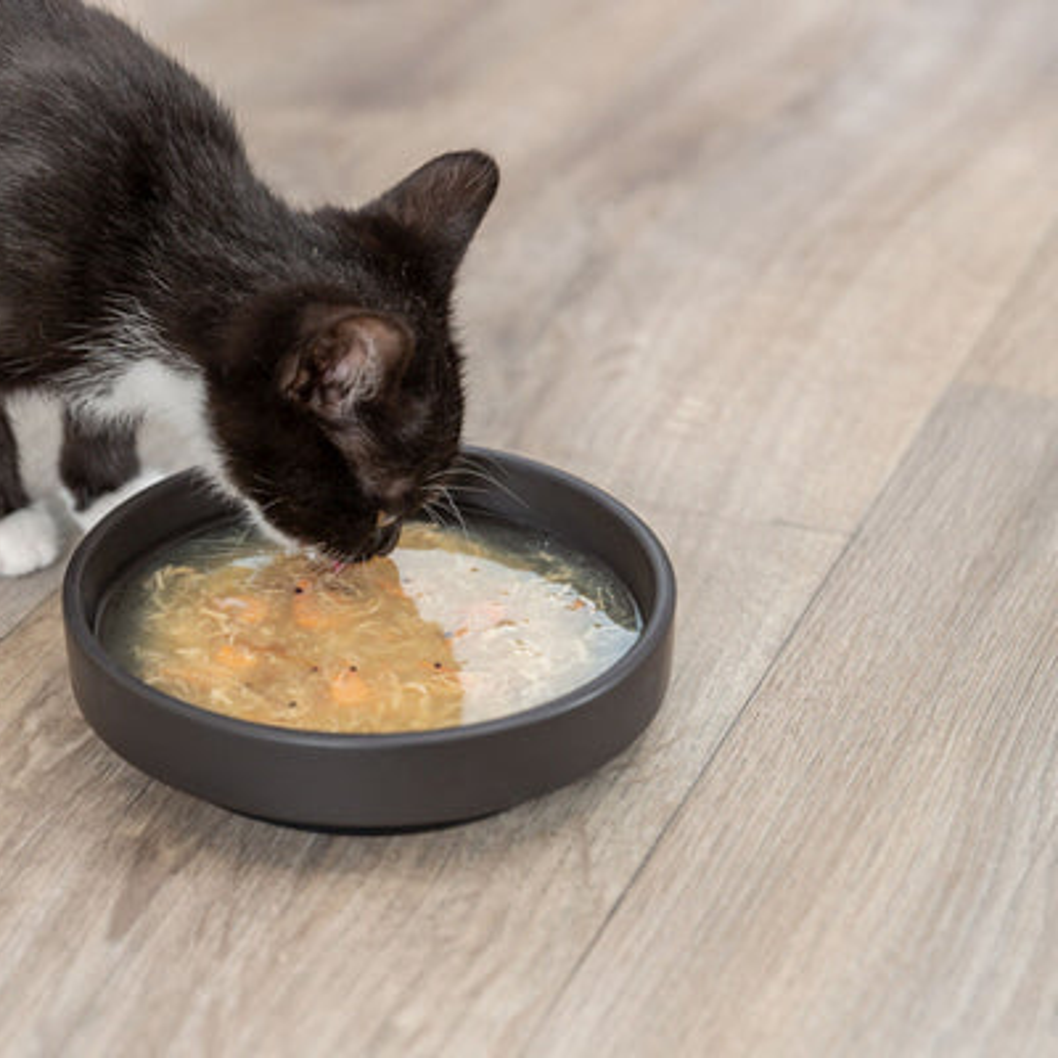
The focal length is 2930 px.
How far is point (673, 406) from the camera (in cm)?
101.1
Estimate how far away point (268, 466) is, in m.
0.818
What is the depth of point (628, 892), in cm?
77.5
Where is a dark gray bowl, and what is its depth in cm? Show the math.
Location: (400, 757)
Endpoints: (78, 699), (670, 657)
Apparent size = sqrt((670 - 78)^2 + (699 - 657)^2) = 593 px
True size ≈ 15.5 cm
Depth = focal length * true size / apparent size = 2930 * 15.5 / 593 = 76.6 cm
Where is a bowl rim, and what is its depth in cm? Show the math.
Location: (400, 736)
Endpoints: (78, 641), (670, 620)
Apparent size = sqrt((670 - 78)^2 + (641 - 620)^2) = 592 px
True size ≈ 16.0 cm
Depth = focal length * true size / apparent size = 2930 * 16.0 / 592 = 79.2 cm
